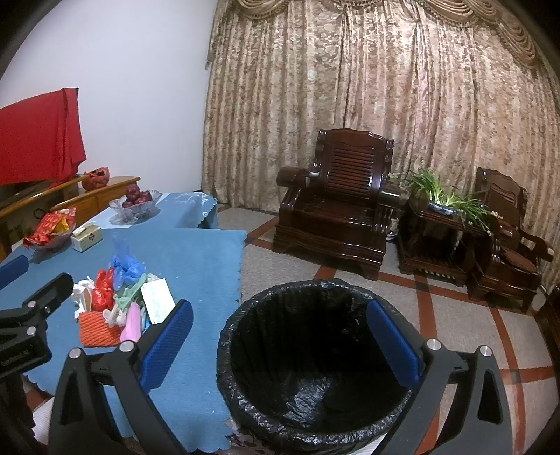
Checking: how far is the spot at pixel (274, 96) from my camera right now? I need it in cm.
198 centimetres
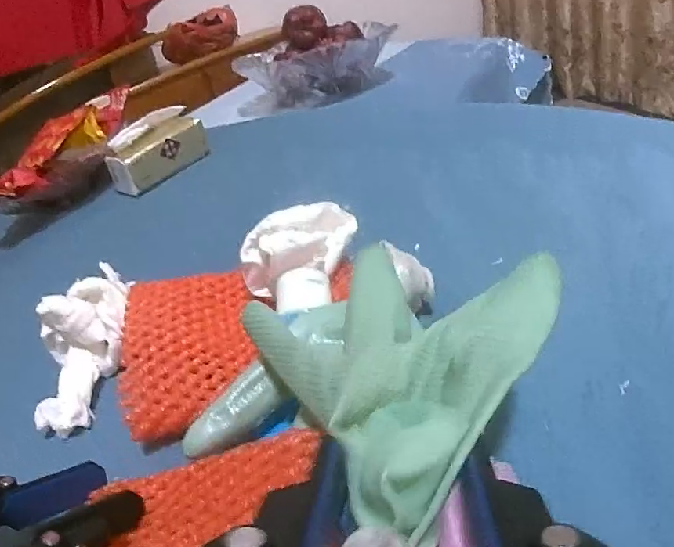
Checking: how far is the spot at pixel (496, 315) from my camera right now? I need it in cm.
13 centimetres
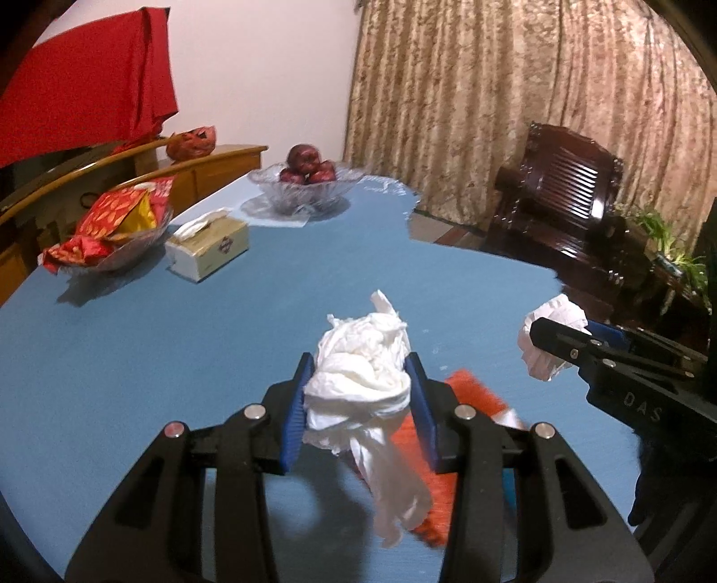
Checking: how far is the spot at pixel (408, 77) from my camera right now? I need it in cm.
168 centimetres
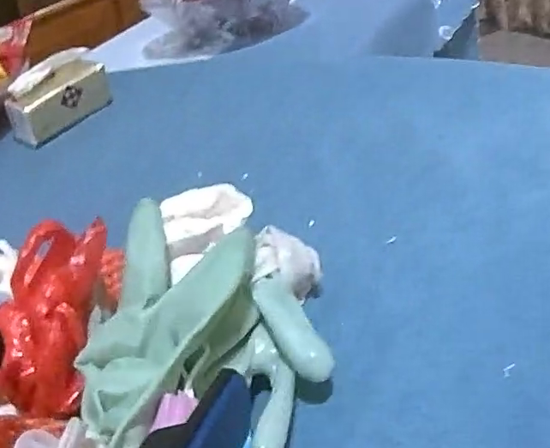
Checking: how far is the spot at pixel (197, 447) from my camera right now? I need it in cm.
9 centimetres
